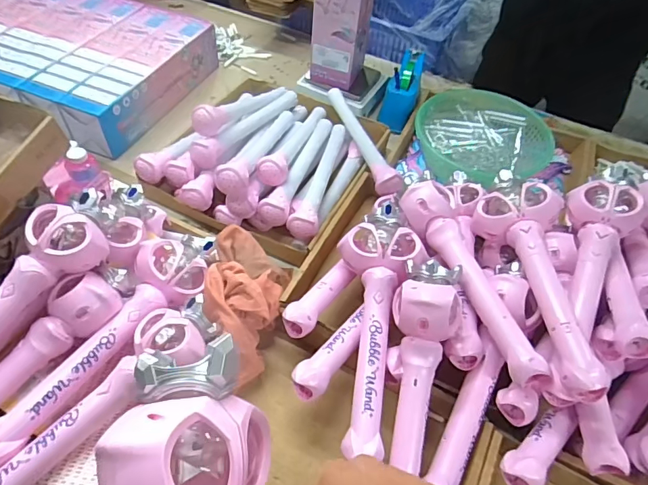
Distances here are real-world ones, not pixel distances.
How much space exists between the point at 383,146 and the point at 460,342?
1.683 feet

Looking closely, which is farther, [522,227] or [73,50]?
[73,50]

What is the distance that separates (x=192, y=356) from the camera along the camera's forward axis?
56.7cm

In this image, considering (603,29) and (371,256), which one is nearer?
(371,256)

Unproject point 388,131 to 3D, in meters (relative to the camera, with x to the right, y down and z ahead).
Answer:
(0.138, -0.238, 0.973)

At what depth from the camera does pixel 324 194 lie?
33.83 inches

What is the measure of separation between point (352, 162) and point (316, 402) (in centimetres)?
47.3

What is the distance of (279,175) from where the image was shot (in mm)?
790

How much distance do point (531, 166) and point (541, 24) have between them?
0.435 meters

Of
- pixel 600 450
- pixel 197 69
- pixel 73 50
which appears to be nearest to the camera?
pixel 600 450

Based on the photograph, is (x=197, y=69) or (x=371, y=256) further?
(x=197, y=69)

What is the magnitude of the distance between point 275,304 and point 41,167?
1.228 ft

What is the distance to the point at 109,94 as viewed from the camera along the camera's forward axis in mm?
899

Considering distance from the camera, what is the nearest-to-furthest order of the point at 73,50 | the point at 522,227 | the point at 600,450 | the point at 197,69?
the point at 600,450 → the point at 522,227 → the point at 73,50 → the point at 197,69

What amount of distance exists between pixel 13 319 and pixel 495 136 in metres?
0.900

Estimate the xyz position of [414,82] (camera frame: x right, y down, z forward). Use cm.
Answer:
(20.7, -36.3, 103.4)

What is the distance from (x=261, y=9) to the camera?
113.6cm

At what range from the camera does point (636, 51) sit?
1.055 metres

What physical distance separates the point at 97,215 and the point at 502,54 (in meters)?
1.059

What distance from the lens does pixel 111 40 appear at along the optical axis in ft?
3.377

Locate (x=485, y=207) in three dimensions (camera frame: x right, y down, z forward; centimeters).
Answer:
(26.4, -5.7, 74.5)

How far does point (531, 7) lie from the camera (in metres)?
1.090

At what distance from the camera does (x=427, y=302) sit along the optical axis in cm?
54.9
